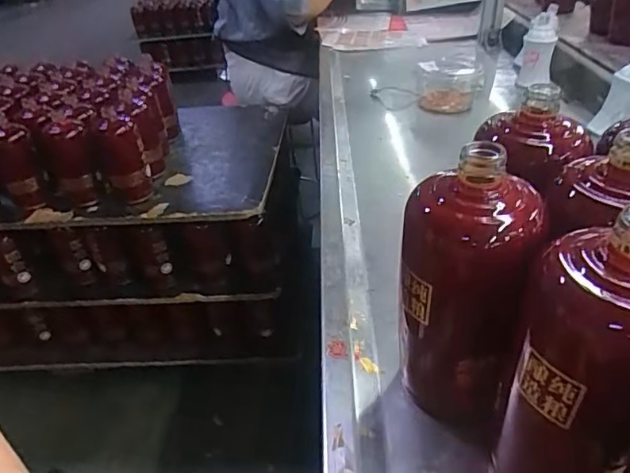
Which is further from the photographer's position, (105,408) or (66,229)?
(105,408)

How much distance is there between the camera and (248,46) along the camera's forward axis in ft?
4.835

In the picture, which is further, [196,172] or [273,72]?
[273,72]

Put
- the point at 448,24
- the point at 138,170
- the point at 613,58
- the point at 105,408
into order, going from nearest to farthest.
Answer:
the point at 138,170, the point at 613,58, the point at 105,408, the point at 448,24

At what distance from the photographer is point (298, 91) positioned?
1.507m

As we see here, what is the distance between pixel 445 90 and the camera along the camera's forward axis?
0.942 meters

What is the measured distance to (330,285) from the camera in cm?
48.6

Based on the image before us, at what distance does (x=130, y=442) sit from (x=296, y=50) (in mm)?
1117

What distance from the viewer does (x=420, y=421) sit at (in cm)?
36.0

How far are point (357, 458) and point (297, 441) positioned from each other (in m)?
0.912

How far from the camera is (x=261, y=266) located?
110.2cm

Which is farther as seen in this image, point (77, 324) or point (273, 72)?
point (273, 72)

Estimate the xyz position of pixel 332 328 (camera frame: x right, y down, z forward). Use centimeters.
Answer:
(1.5, 7.9, 43.7)

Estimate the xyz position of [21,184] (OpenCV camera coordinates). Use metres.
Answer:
(-0.582, -0.103, 1.005)

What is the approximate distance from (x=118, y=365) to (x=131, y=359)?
0.037 metres

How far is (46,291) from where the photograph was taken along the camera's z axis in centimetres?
113.2

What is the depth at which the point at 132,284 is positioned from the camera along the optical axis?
111.8cm

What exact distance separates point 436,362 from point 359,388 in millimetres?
62

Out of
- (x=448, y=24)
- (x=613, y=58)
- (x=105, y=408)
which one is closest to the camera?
(x=613, y=58)

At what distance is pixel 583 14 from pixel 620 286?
1456mm

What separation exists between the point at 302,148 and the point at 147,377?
3.686 ft

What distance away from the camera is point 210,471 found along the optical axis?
1.107 meters

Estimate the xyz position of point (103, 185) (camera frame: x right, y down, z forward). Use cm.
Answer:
(-42.2, -10.2, 101.1)
